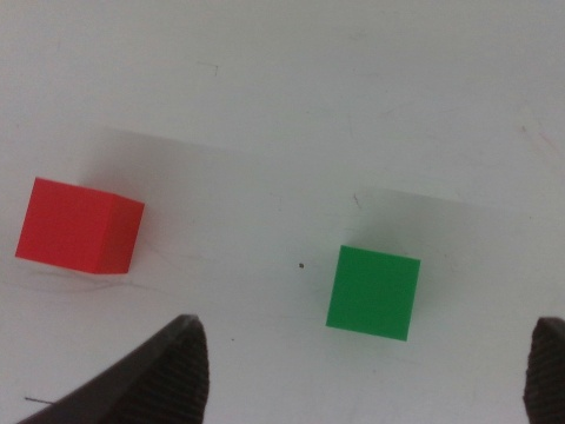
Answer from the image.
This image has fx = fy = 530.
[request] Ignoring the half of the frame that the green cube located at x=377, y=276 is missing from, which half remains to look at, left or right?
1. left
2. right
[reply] 2.
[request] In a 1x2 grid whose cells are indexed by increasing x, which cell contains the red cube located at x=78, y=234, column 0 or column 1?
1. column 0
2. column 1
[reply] 1.
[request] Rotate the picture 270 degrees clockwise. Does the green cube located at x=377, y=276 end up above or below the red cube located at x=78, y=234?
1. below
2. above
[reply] 2.
